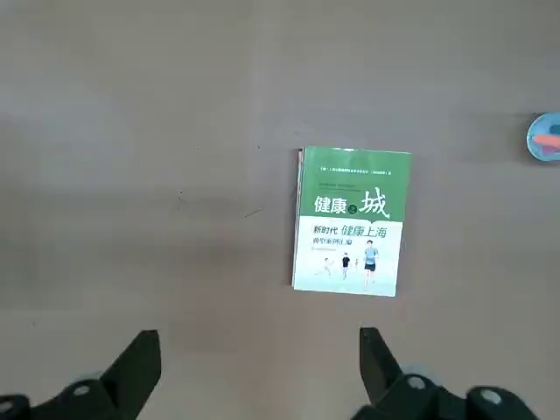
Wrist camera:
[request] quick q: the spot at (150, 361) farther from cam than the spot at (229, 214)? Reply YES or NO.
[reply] NO
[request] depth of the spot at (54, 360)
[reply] Approx. 62.0 centimeters
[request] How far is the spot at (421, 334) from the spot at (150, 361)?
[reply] Approx. 61.0 centimeters
